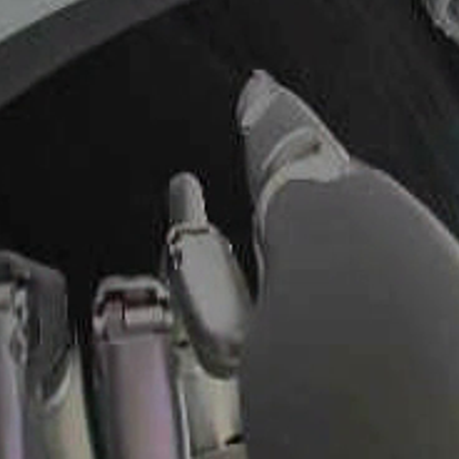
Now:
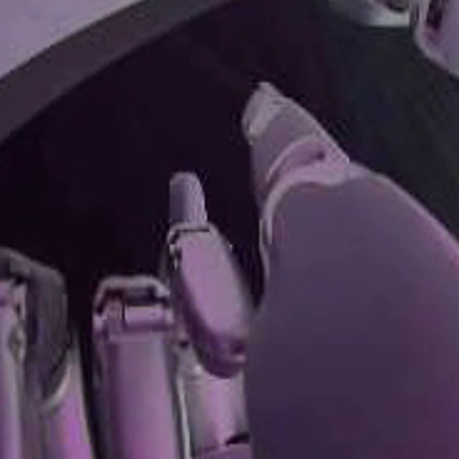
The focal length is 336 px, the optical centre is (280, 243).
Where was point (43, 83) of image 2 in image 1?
[24, 63]
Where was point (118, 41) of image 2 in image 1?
[101, 23]
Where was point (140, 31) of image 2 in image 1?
[125, 14]
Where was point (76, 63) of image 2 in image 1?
[57, 44]
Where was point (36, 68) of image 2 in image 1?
[16, 48]
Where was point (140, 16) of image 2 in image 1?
out of view
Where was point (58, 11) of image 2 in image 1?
out of view
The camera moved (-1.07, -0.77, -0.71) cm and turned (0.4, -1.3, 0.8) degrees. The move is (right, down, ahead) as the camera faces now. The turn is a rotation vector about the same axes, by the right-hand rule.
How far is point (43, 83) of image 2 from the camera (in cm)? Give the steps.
In image 1: (24, 63)
Lens distortion: too large to triangulate
Estimated depth ≈ 23.1 cm
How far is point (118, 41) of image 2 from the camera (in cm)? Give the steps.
In image 1: (101, 23)
Lens distortion: too large to triangulate
Estimated depth ≈ 29.0 cm
